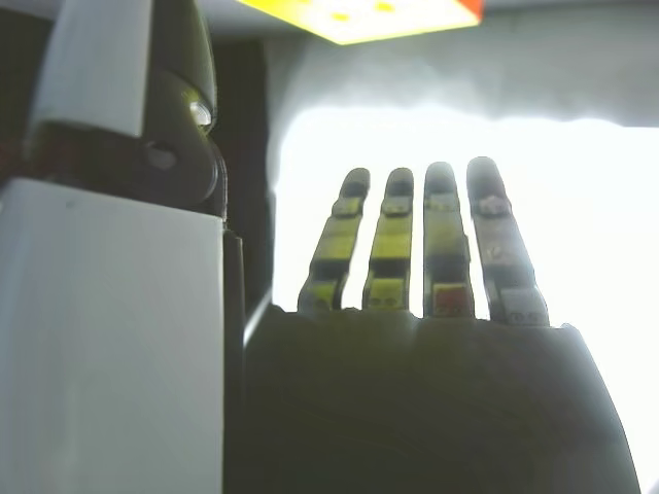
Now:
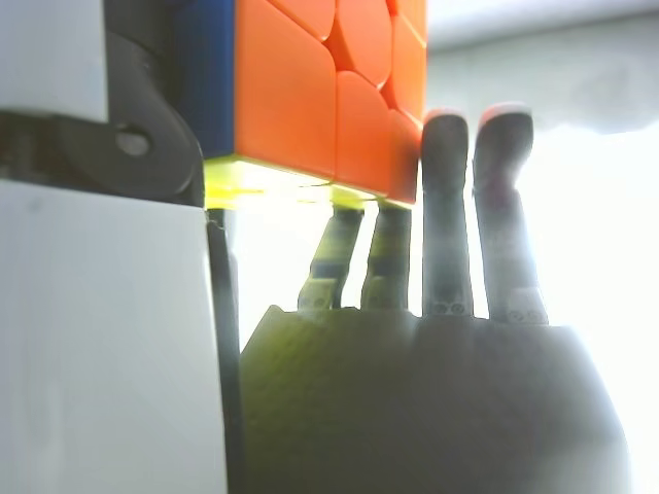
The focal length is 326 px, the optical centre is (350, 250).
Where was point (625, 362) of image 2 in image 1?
[604, 347]
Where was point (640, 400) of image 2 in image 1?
[612, 380]
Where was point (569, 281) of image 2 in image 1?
[567, 272]
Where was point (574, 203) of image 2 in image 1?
[583, 202]
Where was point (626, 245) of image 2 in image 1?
[624, 247]
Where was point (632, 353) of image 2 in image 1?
[612, 340]
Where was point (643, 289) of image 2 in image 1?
[631, 288]
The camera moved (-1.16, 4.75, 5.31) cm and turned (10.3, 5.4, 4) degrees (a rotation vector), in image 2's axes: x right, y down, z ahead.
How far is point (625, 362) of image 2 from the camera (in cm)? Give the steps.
Same point in image 1: (604, 347)
Lens distortion: too large to triangulate
Estimated depth ≈ 34.5 cm
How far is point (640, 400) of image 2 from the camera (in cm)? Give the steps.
Same point in image 1: (612, 380)
Lens distortion: too large to triangulate
Estimated depth ≈ 34.0 cm
